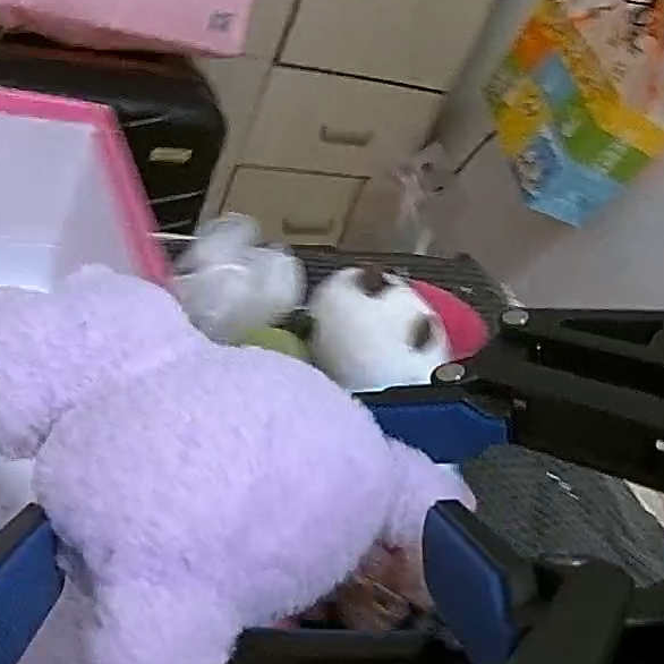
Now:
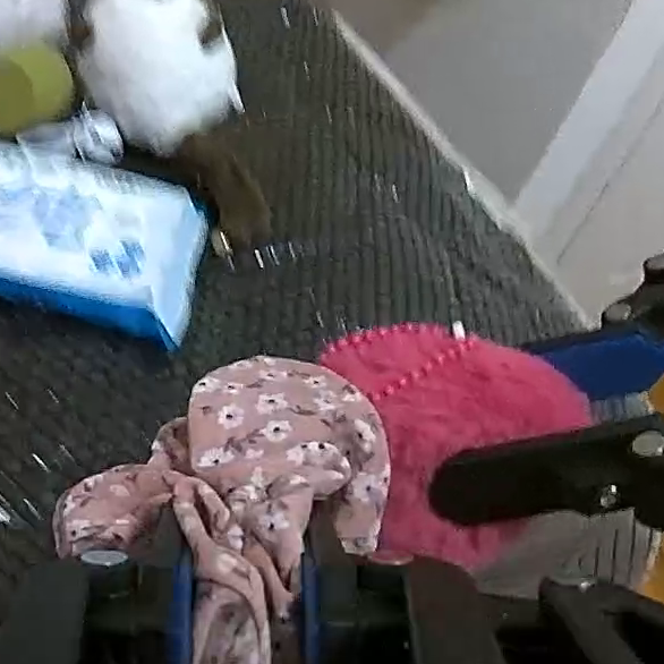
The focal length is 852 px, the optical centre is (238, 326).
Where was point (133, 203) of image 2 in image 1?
hidden
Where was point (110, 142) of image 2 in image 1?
hidden
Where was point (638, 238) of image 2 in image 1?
out of view
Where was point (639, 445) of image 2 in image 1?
out of view
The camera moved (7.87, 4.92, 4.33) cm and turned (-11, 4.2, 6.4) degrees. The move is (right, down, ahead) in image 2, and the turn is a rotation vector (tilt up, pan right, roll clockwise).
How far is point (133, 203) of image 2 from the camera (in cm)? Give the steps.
Same point in image 1: hidden, so can't triangulate
Estimated depth ≈ 34.7 cm
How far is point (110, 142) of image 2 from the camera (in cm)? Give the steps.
Same point in image 1: hidden, so can't triangulate
Estimated depth ≈ 37.9 cm
